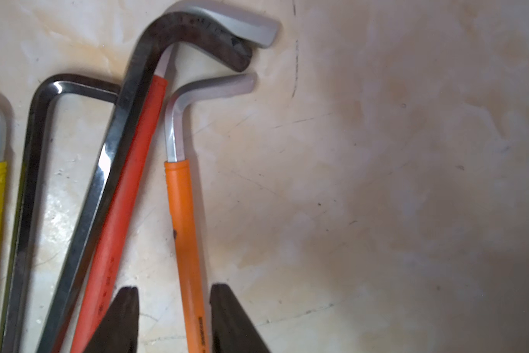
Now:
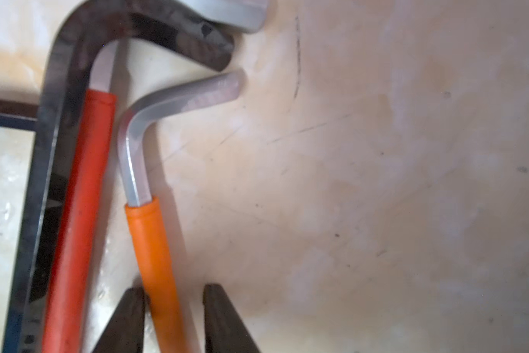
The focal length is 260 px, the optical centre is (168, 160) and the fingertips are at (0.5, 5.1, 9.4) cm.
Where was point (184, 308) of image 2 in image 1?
[200, 251]
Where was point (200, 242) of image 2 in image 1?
[215, 199]
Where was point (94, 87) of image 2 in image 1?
[157, 74]
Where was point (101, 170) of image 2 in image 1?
[151, 135]
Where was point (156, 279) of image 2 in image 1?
[182, 220]
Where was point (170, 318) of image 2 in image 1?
[190, 254]
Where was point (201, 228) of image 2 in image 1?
[217, 189]
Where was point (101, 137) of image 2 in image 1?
[155, 110]
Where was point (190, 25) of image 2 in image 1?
[225, 39]
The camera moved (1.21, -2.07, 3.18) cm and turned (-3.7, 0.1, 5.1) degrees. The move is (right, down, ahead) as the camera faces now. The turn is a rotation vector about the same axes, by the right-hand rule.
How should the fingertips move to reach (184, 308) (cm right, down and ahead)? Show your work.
Same point in image 1: (200, 251)
Lens distortion: small
Without the rotation = (200, 251) rotated by (3.7, -0.1, -5.1) degrees = (206, 229)
Disparity in y = 229 - 308 = -79 px
Pixels from centre = 229 - 160 = 69 px
Depth = (focal length * move down - pixels from centre * move ahead) / disparity = (260 * (-2.07) - 69 * 3.18) / (-79) = (-538.2 - 219.42) / (-79) = -757.62 / (-79) = 9.6 cm
Right of the camera ~ 0.6 cm
Down from the camera ~ 5.1 cm
Offset = (right, down, depth) - fingertips = (0.6, 5.1, 9.6) - (0.5, 5.1, 9.4) = (0.1, 0.0, 0.2) cm
Is that point where the fingertips would close? yes
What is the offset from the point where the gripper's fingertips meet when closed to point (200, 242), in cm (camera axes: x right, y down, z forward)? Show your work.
Same point in image 1: (215, 199)
Lens distortion: small
Without the rotation = (215, 199) rotated by (3.7, -0.1, -5.1) degrees = (217, 178)
Disparity in y = 178 - 242 = -64 px
Pixels from centre = 178 - 160 = 18 px
Depth = (focal length * move down - pixels from centre * move ahead) / disparity = (260 * (-2.07) - 18 * 3.18) / (-64) = (-538.2 - 57.24) / (-64) = -595.44 / (-64) = 9.3 cm
Right of the camera ~ 1.2 cm
Down from the camera ~ 2.7 cm
Offset = (right, down, depth) - fingertips = (1.2, 2.7, 9.3) - (0.5, 5.1, 9.4) = (0.7, -2.4, -0.1) cm
Is that point where the fingertips would close? no
